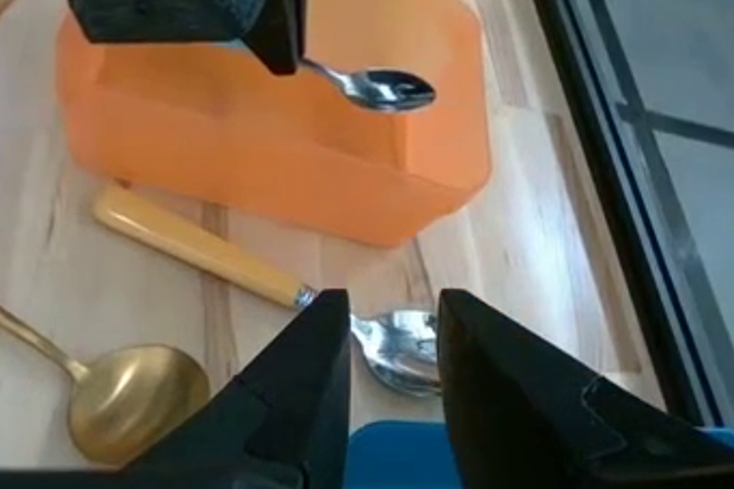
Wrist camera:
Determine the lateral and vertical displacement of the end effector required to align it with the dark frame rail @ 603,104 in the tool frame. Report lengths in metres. 0.158m right and 0.043m down.
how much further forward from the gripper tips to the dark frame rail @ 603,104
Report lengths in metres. ~0.352m.
